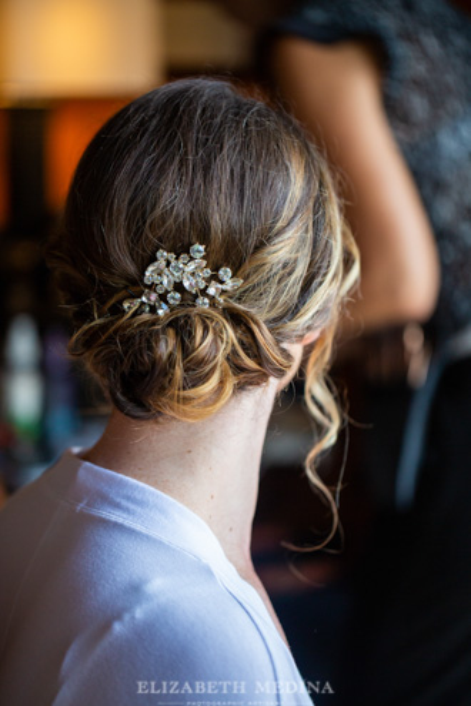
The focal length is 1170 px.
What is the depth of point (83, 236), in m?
0.76
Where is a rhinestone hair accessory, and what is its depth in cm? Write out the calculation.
Location: (183, 280)
Edges: (123, 301), (243, 280)
Apparent size = sqrt((243 - 123)^2 + (301 - 280)^2) = 122 px
Physical size: about 7.6 cm
Distance = focal length * physical size / apparent size = 1170 * 7.6 / 122 = 72.9 cm
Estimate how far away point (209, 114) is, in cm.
76.4
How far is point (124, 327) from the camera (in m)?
0.74
